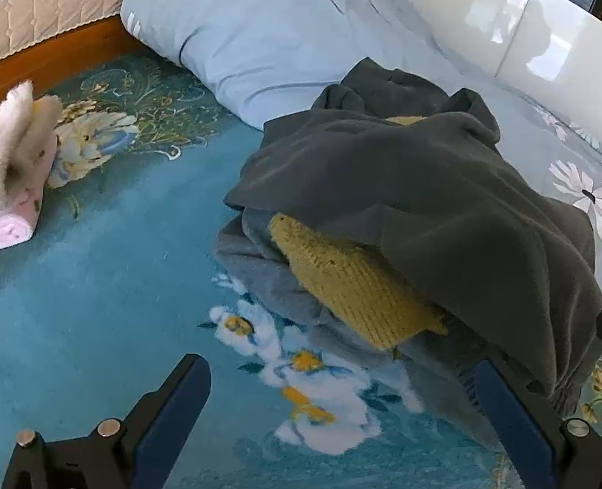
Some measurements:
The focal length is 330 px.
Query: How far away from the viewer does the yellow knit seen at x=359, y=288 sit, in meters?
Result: around 0.225 m
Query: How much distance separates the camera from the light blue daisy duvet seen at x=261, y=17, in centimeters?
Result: around 50.2 cm
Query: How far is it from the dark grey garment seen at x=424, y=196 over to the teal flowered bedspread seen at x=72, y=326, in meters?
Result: around 0.314 m
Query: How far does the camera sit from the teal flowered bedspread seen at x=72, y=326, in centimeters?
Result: around 25.0 cm
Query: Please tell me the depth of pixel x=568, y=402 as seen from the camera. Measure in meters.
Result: around 0.190 m
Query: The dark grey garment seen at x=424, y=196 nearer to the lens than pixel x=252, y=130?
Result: yes
